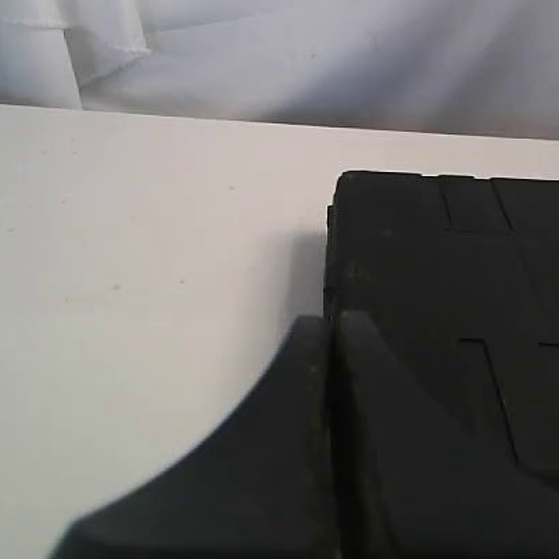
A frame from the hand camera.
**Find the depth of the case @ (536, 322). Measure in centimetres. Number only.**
34.7

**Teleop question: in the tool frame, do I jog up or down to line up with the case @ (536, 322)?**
down

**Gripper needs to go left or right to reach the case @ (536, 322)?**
right

